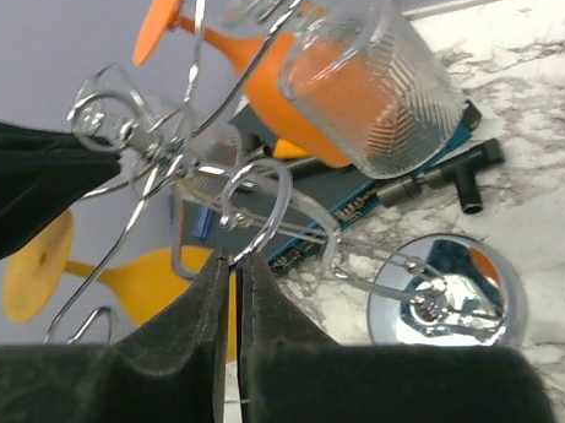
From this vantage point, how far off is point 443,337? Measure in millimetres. 432
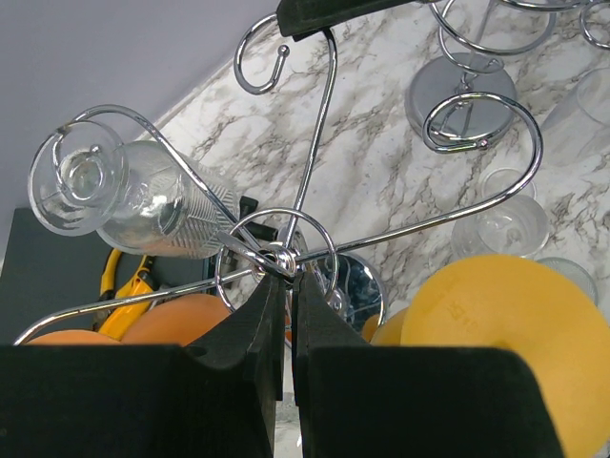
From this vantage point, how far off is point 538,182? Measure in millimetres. 486
